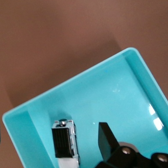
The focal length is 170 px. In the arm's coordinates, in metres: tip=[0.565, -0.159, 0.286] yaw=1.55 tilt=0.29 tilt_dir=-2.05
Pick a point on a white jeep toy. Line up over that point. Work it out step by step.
White jeep toy: pixel (65, 139)
Going straight down, the gripper lands at: (85, 88)
Gap right in the picture ≈ -0.038 m
Gap up in the picture ≈ -0.111 m
Picture right, in the arm's axes = (cos(yaw), sin(yaw)) = (cos(1.55), sin(1.55)) = (0.021, 1.000)
Picture up, in the arm's axes = (-sin(yaw), cos(yaw)) = (-1.000, 0.021)
Move = gap right * picture right + gap up * picture up = -0.038 * (0.021, 1.000) + (-0.111) * (-1.000, 0.021) = (0.110, -0.040) m
Target = tip + move = (0.565, -0.159) + (0.110, -0.040) = (0.675, -0.199) m
Distance to move = sqrt(0.110^2 + (-0.040)^2) = 0.117 m
Lined up before the move (within 0.02 m)? 0.117 >= 0.02, so no
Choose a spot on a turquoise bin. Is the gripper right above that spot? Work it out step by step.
Turquoise bin: pixel (147, 76)
Going straight down, the gripper lands at: (85, 88)
Gap right in the picture ≈ 0.128 m
Gap up in the picture ≈ 0.036 m
Picture right, in the arm's axes = (cos(yaw), sin(yaw)) = (cos(1.55), sin(1.55)) = (0.021, 1.000)
Picture up, in the arm's axes = (-sin(yaw), cos(yaw)) = (-1.000, 0.021)
Move = gap right * picture right + gap up * picture up = 0.128 * (0.021, 1.000) + 0.036 * (-1.000, 0.021) = (-0.033, 0.129) m
Target = tip + move = (0.565, -0.159) + (-0.033, 0.129) = (0.532, -0.030) m
Distance to move = sqrt((-0.033)^2 + 0.129^2) = 0.133 m
Lined up (within 0.02 m)? 0.133 >= 0.02, so no
